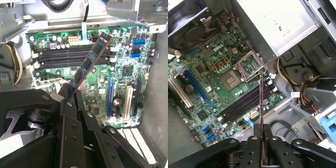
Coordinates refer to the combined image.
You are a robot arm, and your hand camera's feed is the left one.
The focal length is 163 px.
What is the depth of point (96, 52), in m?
0.142
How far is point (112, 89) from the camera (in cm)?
36.1
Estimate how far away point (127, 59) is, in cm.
33.4
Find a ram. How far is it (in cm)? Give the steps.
Position in the image: (87, 66)
Endpoints: (72, 88), (108, 34)
Span in pixels = sqrt((108 - 72)^2 + (88 - 34)^2) = 65 px
True span ≈ 5.6 cm
Depth = focal length * true span / span in pixels = 163 * 5.6 / 65 = 14.0 cm
